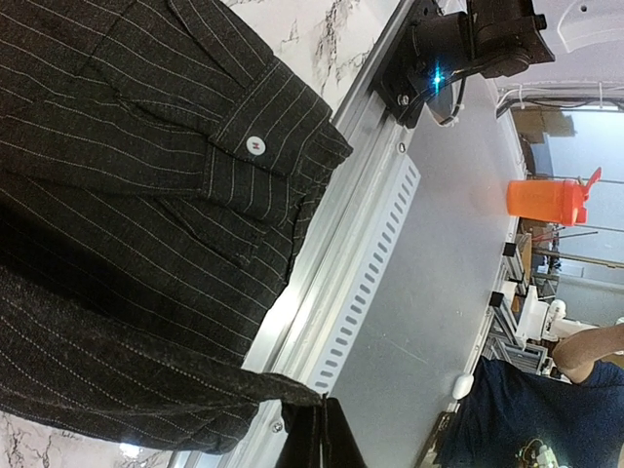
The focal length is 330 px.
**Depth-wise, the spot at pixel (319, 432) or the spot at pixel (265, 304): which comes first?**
spot at pixel (319, 432)

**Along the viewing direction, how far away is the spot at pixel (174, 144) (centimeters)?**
15.1

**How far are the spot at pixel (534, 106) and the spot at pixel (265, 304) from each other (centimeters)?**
58.1

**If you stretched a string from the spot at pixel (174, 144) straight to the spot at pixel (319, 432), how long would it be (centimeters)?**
14.4

